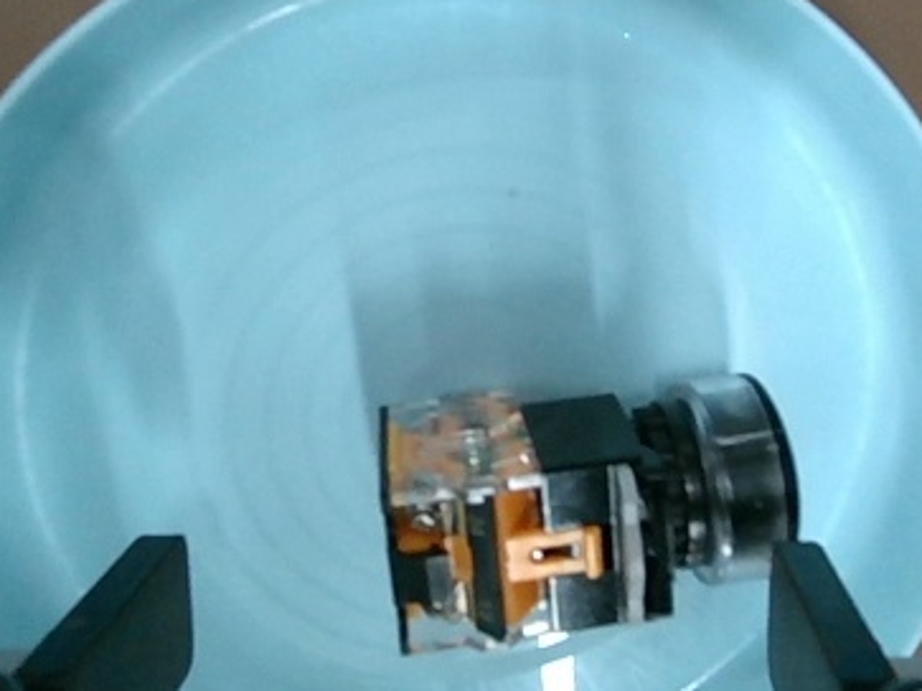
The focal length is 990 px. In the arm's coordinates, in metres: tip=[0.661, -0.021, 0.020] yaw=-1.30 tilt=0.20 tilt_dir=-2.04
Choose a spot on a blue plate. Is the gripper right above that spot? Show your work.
Blue plate: at (407, 146)
Going straight down, the gripper lands at: (479, 593)
Gap right in the picture ≈ -0.007 m
Gap up in the picture ≈ 0.072 m
Picture right, in the arm's axes = (cos(yaw), sin(yaw)) = (cos(-1.30), sin(-1.30)) = (0.267, -0.964)
Picture up, in the arm's axes = (-sin(yaw), cos(yaw)) = (0.964, 0.267)
Move = gap right * picture right + gap up * picture up = -0.007 * (0.267, -0.964) + 0.072 * (0.964, 0.267) = (0.068, 0.026) m
Goal = tip + move = (0.661, -0.021) + (0.068, 0.026) = (0.729, 0.005) m
Length of the move = sqrt(0.068^2 + 0.026^2) = 0.073 m
Lined up (within 0.02 m)? 0.073 >= 0.02, so no
